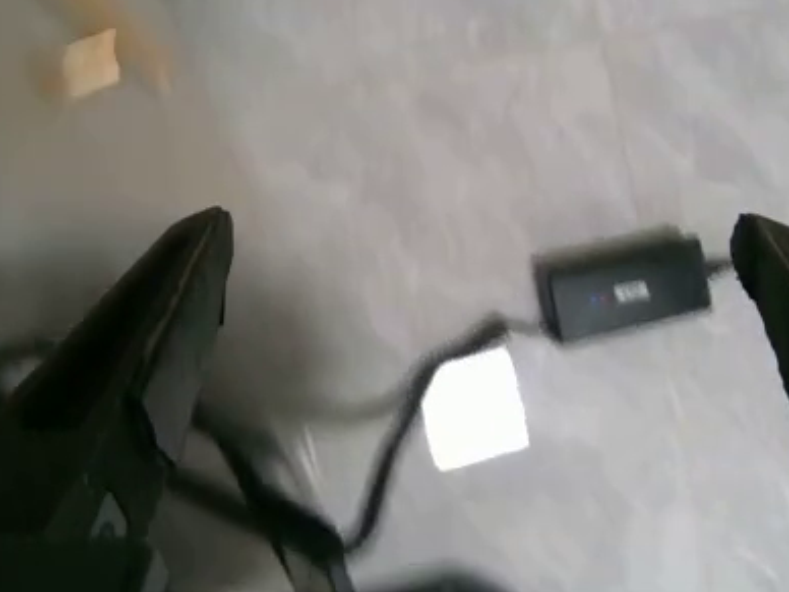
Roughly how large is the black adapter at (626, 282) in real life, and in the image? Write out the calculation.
True size: about 21.0 cm
Opposite edges: (538, 302), (705, 265)
Apparent size = sqrt((705 - 538)^2 + (302 - 265)^2) = 171 px
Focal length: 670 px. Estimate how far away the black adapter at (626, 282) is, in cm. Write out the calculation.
Distance from the camera = focal length * true size / apparent size = 670 * 21.0 / 171 = 82.3 cm
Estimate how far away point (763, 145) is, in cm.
86.3
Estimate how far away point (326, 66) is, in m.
0.774
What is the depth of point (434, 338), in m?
0.802
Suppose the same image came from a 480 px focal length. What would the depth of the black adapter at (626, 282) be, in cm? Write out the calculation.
Distance from the camera = focal length * true size / apparent size = 480 * 21.0 / 171 = 58.9 cm
